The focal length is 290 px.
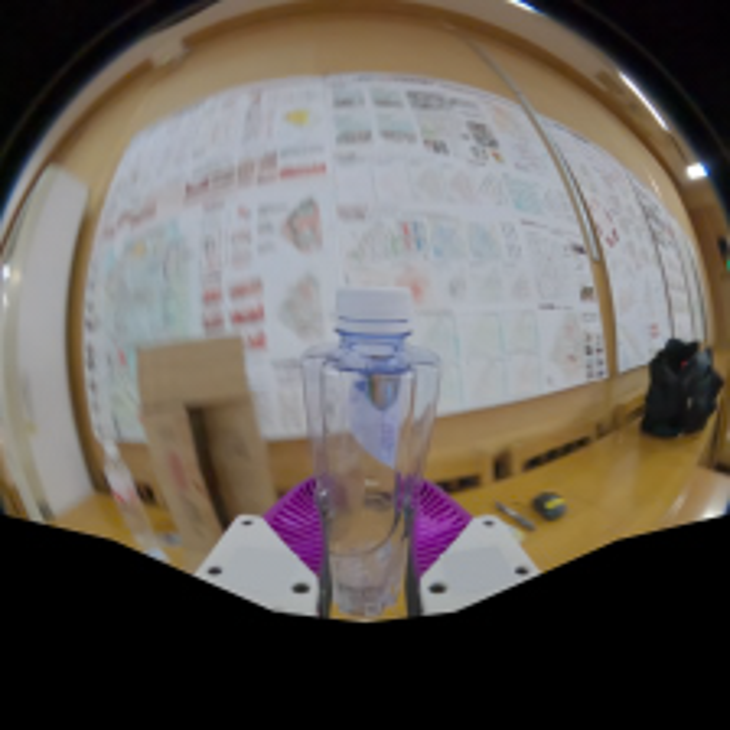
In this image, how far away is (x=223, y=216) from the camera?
1.906ft

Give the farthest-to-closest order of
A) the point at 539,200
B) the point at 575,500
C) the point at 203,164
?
the point at 539,200
the point at 203,164
the point at 575,500

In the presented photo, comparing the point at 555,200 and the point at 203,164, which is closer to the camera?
the point at 203,164

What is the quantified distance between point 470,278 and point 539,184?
1.651 ft

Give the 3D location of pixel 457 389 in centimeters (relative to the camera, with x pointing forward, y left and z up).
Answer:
(64.2, -21.6, -5.9)

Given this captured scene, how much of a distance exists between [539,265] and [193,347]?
844 mm

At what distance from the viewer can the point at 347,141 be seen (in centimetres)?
60.4

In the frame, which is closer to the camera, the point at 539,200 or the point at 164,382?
the point at 164,382

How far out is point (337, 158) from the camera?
603mm

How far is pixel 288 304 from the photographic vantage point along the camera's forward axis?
60.1 cm

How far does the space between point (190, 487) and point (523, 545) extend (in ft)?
1.910

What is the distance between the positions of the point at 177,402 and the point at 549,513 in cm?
69.7

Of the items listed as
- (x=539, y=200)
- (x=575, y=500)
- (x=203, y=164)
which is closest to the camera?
(x=575, y=500)

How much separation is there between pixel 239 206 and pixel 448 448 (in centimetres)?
79.5

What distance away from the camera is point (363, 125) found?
0.606m

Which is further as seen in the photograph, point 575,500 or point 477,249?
point 477,249

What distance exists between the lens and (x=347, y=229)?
0.610 meters

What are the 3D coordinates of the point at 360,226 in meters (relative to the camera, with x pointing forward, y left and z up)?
(0.613, 0.012, 0.321)

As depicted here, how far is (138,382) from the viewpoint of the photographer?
0.371 m

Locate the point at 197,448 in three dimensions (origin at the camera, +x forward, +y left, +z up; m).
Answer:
(0.405, 0.284, -0.142)

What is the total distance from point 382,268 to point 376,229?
0.328 ft

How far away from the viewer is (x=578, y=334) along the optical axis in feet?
2.205

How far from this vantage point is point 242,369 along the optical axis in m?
0.434
